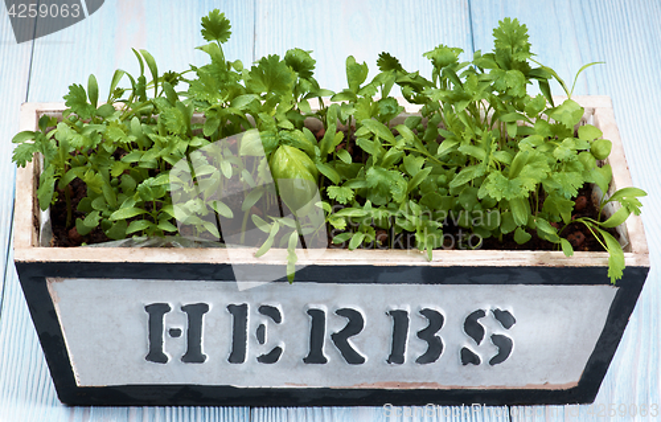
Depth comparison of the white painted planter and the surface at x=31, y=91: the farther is the surface at x=31, y=91.
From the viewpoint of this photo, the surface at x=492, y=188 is 20.6 in away.
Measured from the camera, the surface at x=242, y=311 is 21.8 in away.
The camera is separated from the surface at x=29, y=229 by 21.1 in.
